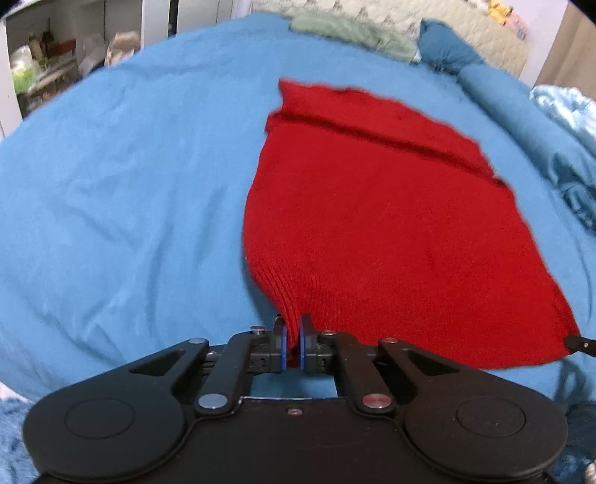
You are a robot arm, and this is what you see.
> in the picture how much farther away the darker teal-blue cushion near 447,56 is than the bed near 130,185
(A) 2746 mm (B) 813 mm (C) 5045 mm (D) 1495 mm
B
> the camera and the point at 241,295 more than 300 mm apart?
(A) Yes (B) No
B
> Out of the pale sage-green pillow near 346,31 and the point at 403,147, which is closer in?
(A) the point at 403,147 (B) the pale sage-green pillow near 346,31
A
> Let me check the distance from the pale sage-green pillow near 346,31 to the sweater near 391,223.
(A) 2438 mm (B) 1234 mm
B
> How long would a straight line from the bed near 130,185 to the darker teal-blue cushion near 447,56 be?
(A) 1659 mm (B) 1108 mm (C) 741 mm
A
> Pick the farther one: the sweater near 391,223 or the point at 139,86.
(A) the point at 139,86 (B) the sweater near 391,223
A
